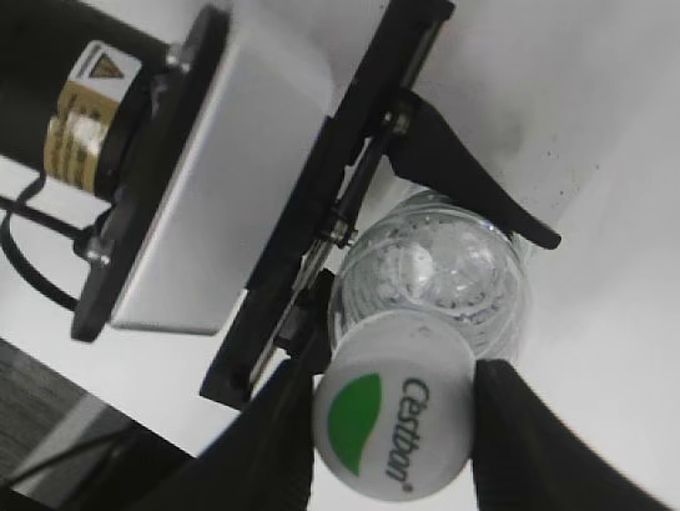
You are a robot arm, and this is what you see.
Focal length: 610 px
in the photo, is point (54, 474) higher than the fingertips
no
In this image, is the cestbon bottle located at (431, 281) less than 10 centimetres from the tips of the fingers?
yes
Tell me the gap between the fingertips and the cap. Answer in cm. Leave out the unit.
1.2
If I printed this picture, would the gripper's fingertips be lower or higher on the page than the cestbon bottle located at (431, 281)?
lower
